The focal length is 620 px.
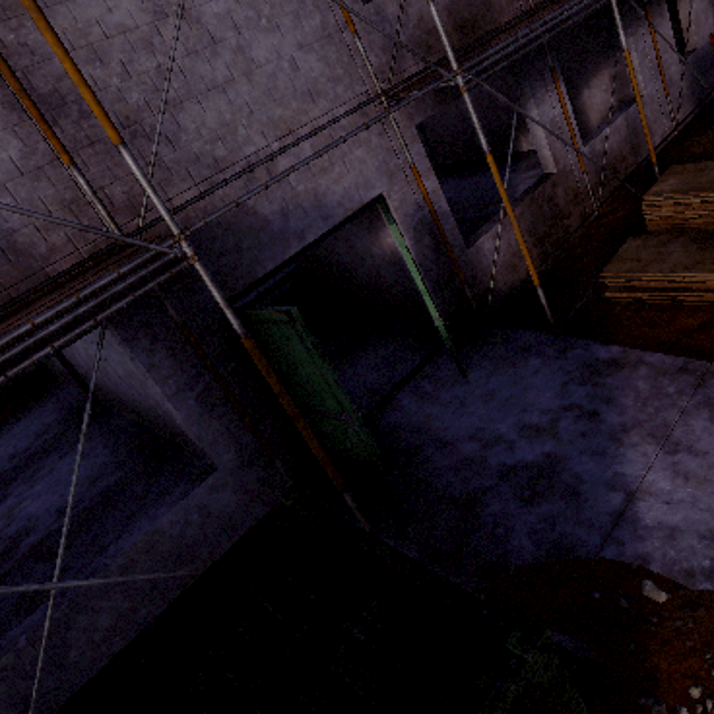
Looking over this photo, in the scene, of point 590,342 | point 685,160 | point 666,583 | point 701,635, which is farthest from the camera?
point 685,160

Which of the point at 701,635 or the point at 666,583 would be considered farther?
the point at 666,583

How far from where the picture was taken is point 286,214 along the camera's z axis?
26.6ft

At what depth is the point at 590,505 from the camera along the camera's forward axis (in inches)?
256

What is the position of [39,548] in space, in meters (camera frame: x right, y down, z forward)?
(-4.75, 2.87, 10.78)

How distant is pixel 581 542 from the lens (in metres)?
6.23

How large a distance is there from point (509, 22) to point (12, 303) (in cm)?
836

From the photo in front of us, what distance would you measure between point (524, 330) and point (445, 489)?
10.3ft

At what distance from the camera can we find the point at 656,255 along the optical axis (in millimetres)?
8747

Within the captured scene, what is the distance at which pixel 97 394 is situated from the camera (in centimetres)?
1468

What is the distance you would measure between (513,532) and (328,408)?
2.61 meters

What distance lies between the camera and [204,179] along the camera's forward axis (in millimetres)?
7444

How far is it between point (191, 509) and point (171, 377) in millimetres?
1604

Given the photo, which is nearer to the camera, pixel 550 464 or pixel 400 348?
pixel 550 464

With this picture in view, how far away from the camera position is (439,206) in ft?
31.5

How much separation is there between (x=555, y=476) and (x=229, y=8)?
6.69 m

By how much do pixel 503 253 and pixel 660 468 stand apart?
5215 millimetres

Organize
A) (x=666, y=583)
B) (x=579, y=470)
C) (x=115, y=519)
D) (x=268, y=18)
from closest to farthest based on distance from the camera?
(x=666, y=583) → (x=579, y=470) → (x=268, y=18) → (x=115, y=519)

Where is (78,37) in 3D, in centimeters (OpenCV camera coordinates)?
(-277, -326, 652)

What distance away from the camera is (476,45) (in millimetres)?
9088

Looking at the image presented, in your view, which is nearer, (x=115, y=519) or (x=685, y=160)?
(x=115, y=519)

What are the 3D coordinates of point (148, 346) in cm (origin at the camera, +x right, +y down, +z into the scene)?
(-224, -15, 736)

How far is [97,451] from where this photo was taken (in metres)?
12.9
